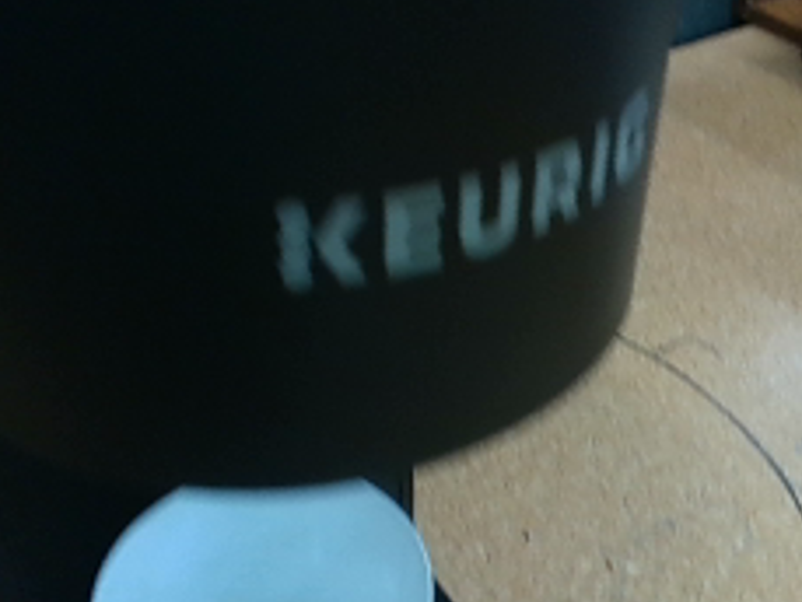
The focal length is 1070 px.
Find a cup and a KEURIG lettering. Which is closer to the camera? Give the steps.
Cup: at (260, 596), depth ≈ 28.6 cm
KEURIG lettering: at (467, 211), depth ≈ 12.4 cm
Depths: 12.4 < 28.6
Answer: KEURIG lettering
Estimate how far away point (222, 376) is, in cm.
12.8
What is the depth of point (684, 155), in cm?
62.8
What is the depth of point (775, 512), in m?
0.41
